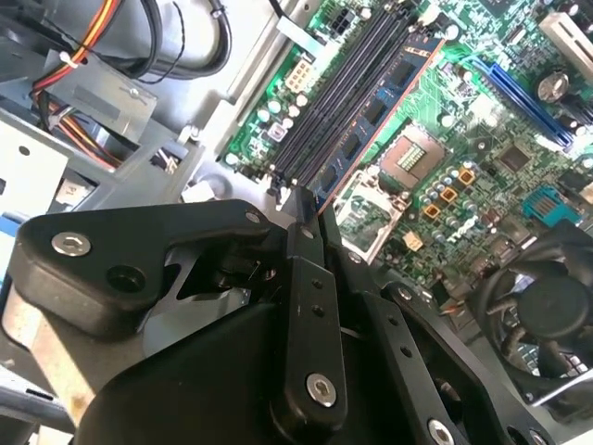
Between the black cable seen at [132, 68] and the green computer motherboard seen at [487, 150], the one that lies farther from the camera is the green computer motherboard.
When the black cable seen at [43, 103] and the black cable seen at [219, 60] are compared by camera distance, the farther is the black cable seen at [219, 60].
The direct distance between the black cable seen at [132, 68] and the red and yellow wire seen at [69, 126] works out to 6 centimeters.
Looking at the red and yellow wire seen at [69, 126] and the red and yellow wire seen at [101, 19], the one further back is the red and yellow wire seen at [69, 126].
